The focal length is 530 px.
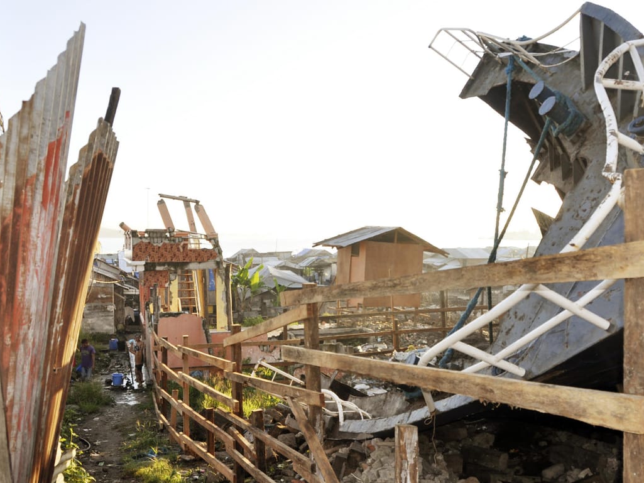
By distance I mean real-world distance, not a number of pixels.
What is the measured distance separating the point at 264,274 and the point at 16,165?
2756cm

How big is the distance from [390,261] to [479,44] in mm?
9394

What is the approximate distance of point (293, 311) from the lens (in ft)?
13.8

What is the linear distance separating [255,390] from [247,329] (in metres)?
6.03

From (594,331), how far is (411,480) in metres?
2.13

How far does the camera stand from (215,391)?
656 cm

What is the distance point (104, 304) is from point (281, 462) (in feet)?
56.4

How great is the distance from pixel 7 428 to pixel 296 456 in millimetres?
2271

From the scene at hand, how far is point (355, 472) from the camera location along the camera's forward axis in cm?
499

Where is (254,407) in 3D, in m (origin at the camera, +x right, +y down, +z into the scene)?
(-1.15, 2.85, 9.22)

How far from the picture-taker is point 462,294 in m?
28.0

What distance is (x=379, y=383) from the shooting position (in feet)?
29.9

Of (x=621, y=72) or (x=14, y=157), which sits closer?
(x=14, y=157)

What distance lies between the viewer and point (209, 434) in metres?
6.91

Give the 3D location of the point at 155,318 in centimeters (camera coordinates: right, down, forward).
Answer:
(-440, 204, 1449)

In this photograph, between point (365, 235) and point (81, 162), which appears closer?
point (81, 162)

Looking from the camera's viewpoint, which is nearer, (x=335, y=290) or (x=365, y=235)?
(x=335, y=290)

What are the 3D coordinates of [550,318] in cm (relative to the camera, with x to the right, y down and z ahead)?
(212, 71, 484)

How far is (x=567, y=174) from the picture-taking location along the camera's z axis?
23.9 ft

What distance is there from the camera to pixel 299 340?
26.2 feet

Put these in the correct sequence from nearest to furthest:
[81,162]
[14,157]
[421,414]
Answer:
[14,157] < [81,162] < [421,414]

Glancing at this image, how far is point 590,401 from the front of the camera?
82.3 inches

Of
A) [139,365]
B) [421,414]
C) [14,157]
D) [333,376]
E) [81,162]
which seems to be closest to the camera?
[14,157]
